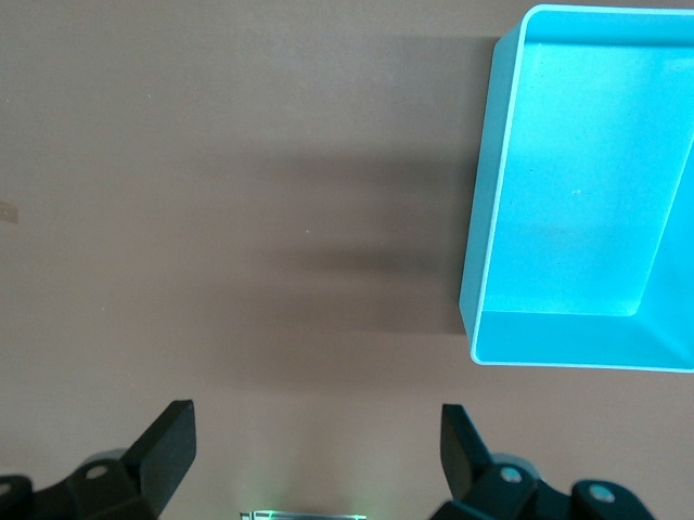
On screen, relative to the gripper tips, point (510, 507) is lower.
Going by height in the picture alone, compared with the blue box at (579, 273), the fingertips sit lower.
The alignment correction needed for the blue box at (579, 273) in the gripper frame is 0.287 metres to the right and 0.007 metres up.
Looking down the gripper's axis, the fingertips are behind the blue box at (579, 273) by 0.333 metres.
